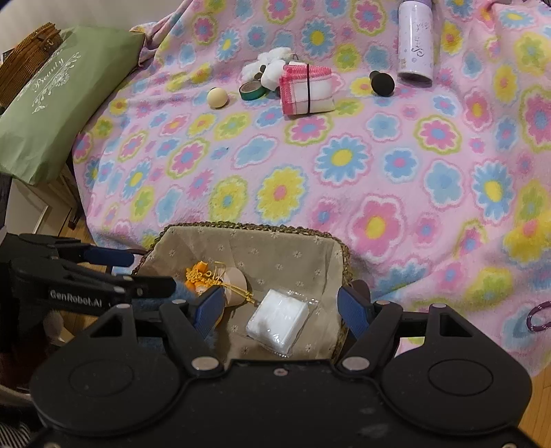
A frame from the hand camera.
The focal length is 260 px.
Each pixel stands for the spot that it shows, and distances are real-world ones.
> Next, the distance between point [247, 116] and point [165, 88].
26.7 centimetres
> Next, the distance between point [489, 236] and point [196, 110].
50.9 centimetres
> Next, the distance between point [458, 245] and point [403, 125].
18.0 centimetres
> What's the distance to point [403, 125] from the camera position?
29.8 centimetres
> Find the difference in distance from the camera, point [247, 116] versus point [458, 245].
18.6 centimetres
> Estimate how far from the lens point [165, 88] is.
48.2 centimetres
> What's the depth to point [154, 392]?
4.2 centimetres
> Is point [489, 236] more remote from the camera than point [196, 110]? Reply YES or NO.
NO
